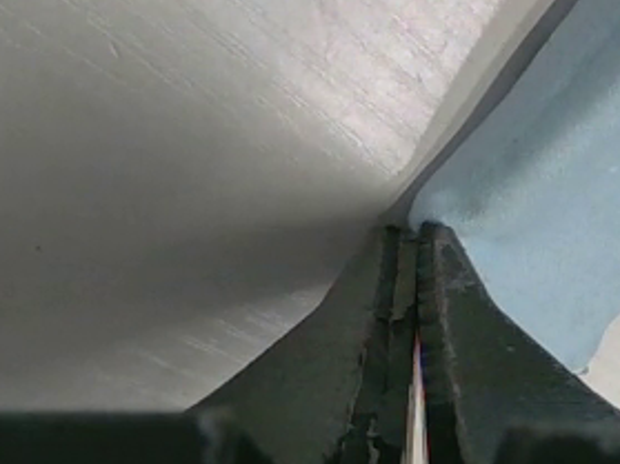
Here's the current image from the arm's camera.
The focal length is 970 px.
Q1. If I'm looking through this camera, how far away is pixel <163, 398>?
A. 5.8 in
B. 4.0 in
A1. A

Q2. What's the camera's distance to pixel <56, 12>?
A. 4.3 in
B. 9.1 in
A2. A

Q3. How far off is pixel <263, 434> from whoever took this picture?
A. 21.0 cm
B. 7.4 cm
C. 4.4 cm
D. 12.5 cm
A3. B

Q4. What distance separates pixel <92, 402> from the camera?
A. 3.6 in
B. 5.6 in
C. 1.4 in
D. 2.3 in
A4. B

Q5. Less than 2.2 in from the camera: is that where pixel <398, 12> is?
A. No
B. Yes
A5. A

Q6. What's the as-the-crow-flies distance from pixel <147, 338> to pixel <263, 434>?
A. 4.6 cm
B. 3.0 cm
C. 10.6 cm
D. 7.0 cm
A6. D

